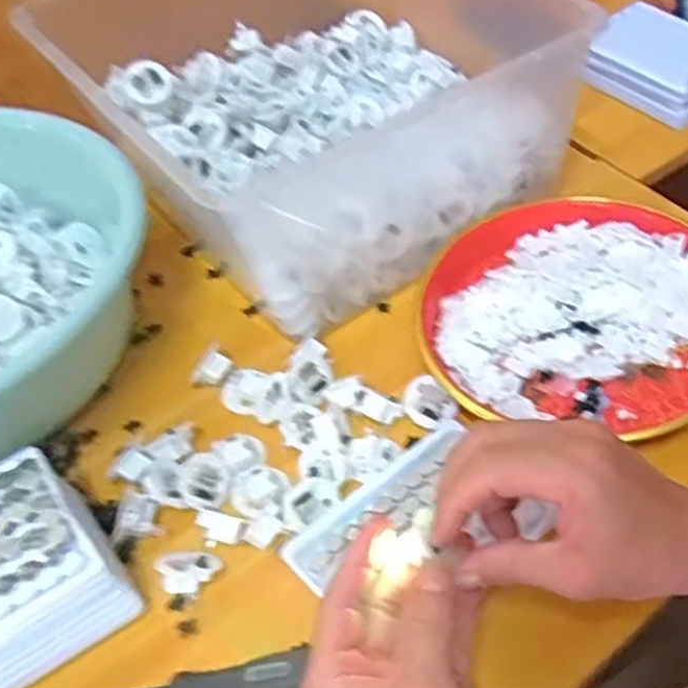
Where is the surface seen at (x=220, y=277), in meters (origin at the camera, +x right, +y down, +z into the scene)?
(-0.079, -0.043, 0.614)

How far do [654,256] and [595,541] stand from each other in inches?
11.16

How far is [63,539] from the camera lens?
1.414 feet

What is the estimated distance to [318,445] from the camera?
485 millimetres

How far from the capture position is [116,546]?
0.476 m

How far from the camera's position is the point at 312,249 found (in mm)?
528

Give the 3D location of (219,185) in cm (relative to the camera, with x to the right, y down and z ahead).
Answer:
(-7.7, -10.5, 60.1)

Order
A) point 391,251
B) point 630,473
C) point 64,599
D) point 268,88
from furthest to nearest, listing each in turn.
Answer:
point 268,88, point 391,251, point 64,599, point 630,473

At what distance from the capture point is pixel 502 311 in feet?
1.716

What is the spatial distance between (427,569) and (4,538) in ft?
0.709

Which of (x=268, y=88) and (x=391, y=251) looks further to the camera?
(x=268, y=88)

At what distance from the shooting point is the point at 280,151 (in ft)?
2.069

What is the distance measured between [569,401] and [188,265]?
0.296 m

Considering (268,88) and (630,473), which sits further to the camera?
(268,88)

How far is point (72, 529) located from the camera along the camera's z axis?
433 mm

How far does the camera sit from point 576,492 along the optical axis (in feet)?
1.055

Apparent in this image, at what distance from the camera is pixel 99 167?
1.895 feet

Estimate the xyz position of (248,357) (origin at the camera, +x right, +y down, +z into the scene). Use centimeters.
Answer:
(-5.7, 1.2, 57.3)

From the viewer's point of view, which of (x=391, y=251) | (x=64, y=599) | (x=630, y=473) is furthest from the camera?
(x=391, y=251)

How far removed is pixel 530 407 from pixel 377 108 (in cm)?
29.0

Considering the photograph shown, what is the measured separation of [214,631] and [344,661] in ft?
0.396

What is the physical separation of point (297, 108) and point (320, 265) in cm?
18.5
